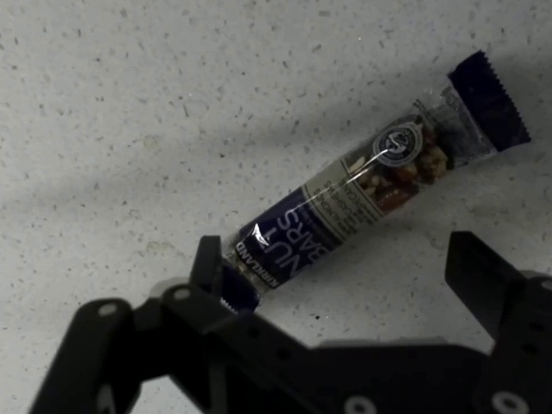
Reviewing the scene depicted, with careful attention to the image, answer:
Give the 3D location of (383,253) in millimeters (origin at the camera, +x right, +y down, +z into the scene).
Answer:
(55, 24, 219)

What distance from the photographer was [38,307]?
247mm

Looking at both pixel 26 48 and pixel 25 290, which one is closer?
pixel 26 48

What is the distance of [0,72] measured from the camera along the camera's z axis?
187 mm

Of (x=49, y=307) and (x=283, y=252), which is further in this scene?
(x=49, y=307)

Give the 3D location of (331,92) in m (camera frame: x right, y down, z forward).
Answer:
(0.024, -0.050, 0.185)

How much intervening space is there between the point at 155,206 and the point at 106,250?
42mm

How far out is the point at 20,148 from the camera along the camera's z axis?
20.3cm

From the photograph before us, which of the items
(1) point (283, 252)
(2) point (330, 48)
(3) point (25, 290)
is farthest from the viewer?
(3) point (25, 290)

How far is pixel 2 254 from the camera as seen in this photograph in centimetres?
23.1

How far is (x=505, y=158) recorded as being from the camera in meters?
0.195

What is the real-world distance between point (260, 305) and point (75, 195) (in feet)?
0.381

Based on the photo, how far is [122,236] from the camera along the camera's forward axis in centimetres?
22.2

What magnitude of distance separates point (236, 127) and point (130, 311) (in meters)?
0.109

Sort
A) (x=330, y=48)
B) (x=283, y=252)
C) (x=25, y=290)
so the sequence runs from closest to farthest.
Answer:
(x=330, y=48), (x=283, y=252), (x=25, y=290)

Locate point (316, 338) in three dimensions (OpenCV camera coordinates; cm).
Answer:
(2.3, 7.7, 24.7)

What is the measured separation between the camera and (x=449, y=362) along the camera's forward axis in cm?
9.4

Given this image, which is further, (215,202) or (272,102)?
(215,202)

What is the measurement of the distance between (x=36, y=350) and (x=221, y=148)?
0.613ft

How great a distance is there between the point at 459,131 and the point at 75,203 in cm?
18.5

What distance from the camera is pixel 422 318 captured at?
23.6 cm

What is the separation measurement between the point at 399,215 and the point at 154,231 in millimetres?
125

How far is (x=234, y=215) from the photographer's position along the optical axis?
0.701 ft
